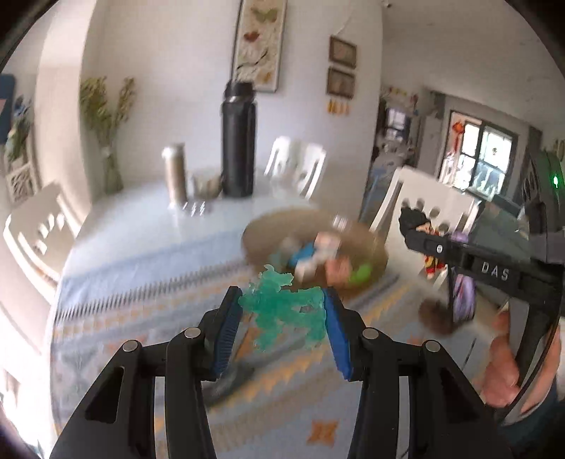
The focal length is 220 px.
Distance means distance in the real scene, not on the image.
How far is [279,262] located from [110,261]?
15.13 inches

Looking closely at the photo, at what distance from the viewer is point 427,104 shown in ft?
11.967

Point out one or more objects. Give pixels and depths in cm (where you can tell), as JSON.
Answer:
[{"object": "tall black bottle", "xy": [238, 141], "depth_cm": 59.6}, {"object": "steel tumbler", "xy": [175, 173], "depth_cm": 58.0}, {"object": "translucent green figurine", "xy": [286, 311], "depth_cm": 11.1}, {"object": "patterned tablecloth", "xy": [148, 318], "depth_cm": 28.4}, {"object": "small glass", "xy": [207, 185]}, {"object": "round woven basket", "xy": [374, 244], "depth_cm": 40.3}]

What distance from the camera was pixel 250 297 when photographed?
10.9 cm

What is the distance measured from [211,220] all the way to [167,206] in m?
0.197

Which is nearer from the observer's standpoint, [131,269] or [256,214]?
[131,269]

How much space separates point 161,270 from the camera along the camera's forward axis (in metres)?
0.382

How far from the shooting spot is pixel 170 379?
0.050 m

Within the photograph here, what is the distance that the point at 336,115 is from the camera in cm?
126.7

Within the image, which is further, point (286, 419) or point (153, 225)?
point (153, 225)

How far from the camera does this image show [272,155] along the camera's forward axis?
105.9cm

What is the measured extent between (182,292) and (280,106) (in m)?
1.092

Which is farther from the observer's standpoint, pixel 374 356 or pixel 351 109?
pixel 351 109

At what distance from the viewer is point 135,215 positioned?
1.868ft

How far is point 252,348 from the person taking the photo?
0.883ft

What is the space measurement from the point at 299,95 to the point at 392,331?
1242 mm

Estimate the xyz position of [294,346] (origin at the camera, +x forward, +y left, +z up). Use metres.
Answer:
(0.276, -0.020, -0.155)

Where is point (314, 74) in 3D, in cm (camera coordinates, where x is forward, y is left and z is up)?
(102.9, -20.6, 96.5)
